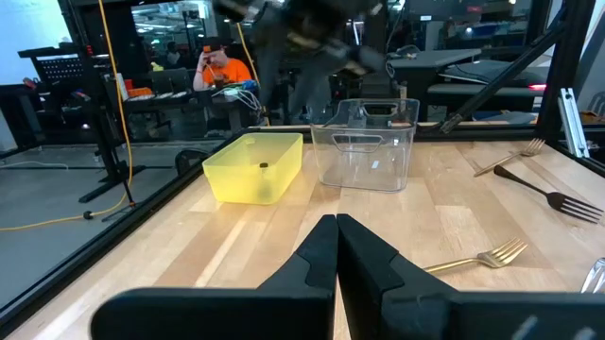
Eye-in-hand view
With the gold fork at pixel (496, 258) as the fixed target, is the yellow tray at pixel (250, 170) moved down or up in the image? down
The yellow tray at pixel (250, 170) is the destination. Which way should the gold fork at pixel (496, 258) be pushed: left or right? left
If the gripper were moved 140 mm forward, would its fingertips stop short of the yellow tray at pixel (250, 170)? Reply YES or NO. YES
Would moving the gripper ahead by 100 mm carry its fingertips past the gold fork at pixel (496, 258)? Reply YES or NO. NO
